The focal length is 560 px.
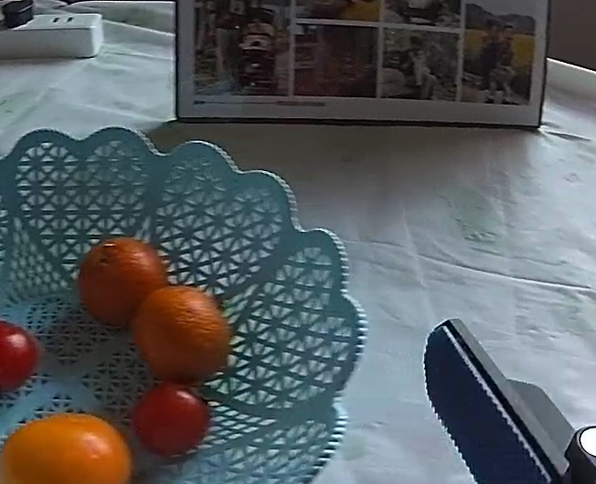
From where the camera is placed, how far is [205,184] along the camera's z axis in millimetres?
250

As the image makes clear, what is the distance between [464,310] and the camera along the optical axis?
0.27 meters

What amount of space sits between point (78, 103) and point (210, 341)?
268 mm

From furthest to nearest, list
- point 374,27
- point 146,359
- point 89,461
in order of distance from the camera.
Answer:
point 374,27 → point 146,359 → point 89,461

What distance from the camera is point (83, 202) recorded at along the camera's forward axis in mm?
256

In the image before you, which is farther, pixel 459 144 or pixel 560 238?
pixel 459 144

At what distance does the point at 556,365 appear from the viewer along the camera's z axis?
0.807ft

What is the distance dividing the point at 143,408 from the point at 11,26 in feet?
1.35

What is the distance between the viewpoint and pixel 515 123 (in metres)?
0.42

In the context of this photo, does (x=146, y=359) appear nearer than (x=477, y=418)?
No

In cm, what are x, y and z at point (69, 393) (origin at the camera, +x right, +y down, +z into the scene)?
(-8.8, 6.2, 20.4)

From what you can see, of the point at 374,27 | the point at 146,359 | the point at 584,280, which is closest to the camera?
the point at 146,359

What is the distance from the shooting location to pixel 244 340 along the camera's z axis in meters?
0.22

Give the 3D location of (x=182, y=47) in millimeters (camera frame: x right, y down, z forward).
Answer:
(-77, -133, 361)

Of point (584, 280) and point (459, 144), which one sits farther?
point (459, 144)

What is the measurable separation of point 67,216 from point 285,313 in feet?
0.39

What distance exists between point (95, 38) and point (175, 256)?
0.996ft

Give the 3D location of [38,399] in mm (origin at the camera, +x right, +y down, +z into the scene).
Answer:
(-99, 65, 198)

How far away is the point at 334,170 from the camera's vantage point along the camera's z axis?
0.35 metres

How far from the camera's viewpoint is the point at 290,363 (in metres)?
0.20

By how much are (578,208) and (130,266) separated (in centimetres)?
28.9

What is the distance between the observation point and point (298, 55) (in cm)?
37.6

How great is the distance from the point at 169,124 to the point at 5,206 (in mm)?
160
